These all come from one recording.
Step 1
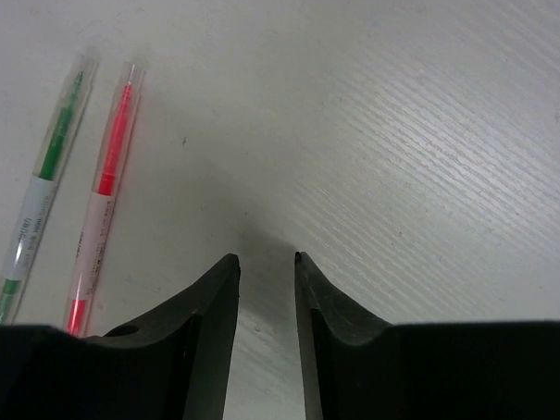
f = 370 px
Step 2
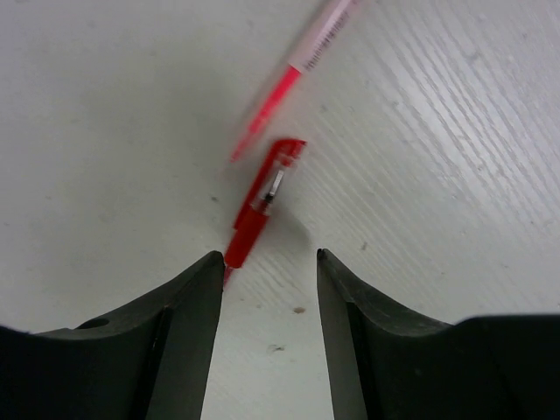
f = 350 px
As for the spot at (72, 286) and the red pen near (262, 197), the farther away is the spot at (72, 286).
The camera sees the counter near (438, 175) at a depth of 15 cm.
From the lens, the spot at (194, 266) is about 12 cm away.
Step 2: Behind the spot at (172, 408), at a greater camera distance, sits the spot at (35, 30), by 6 cm.
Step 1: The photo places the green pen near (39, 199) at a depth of 16 cm.
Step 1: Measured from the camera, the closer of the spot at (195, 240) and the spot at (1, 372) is the spot at (1, 372).
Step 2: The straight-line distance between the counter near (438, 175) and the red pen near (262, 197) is 8 cm.
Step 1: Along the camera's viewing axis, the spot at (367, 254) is 15 cm out.
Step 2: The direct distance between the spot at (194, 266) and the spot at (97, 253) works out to 8 cm.
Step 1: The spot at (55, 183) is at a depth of 16 cm.
